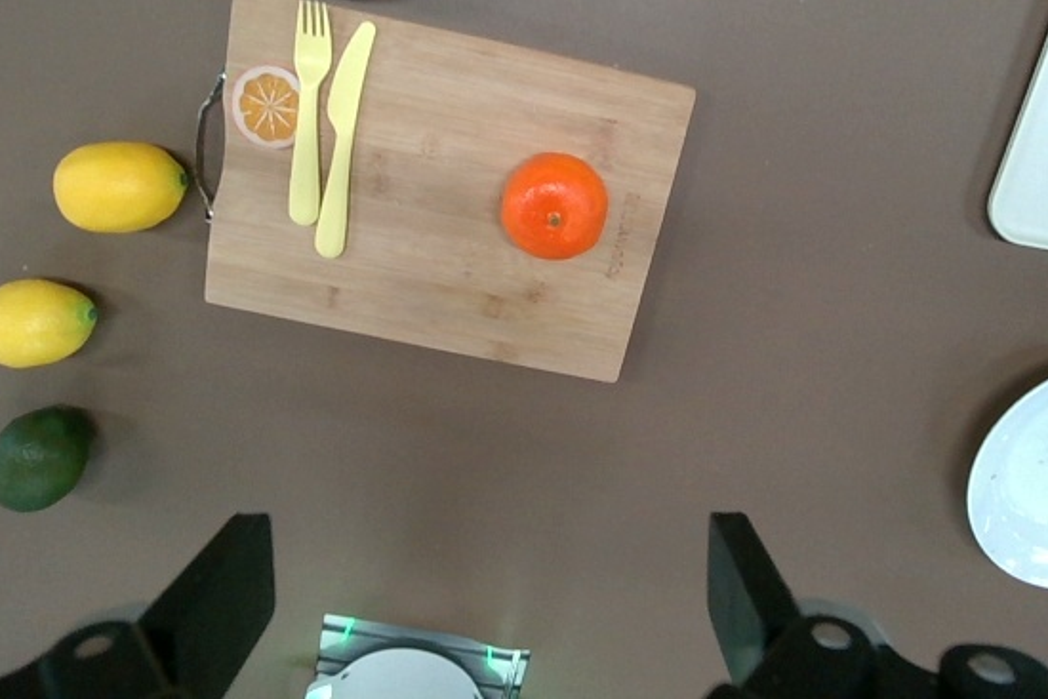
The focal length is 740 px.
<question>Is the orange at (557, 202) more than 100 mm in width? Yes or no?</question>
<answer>no</answer>
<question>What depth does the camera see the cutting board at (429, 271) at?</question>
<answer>Approximately 561 mm.</answer>
